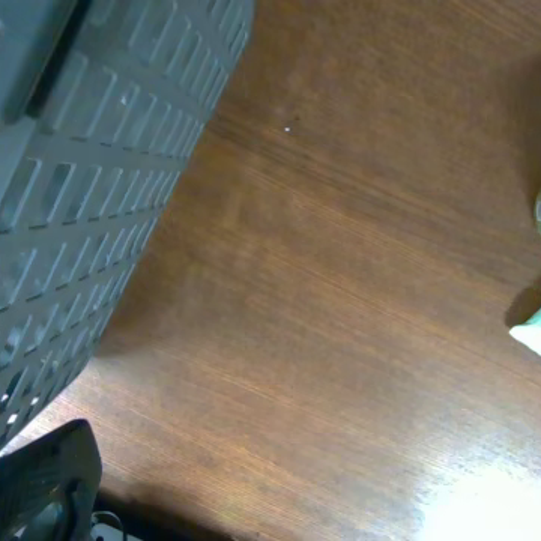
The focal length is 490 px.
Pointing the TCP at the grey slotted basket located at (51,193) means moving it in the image up.
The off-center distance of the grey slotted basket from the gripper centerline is 109 millimetres left.
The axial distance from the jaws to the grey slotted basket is 105 millimetres.
